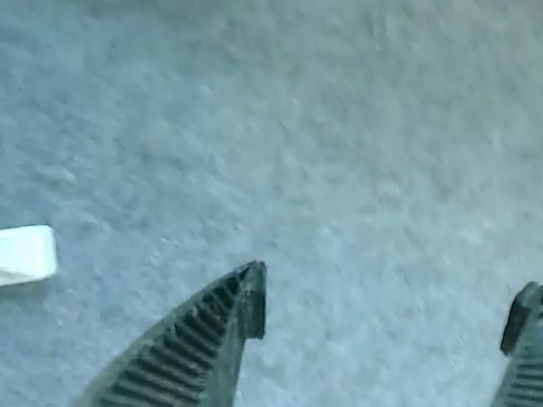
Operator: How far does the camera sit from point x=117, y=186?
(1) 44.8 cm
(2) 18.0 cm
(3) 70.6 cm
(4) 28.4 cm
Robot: 4
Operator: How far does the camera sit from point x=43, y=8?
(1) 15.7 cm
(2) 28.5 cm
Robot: 2
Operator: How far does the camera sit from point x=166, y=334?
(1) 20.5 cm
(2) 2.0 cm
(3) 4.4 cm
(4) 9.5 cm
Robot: 4
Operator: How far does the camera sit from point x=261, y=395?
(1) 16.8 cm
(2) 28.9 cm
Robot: 2
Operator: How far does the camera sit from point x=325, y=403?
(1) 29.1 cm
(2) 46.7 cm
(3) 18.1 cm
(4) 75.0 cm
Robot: 1
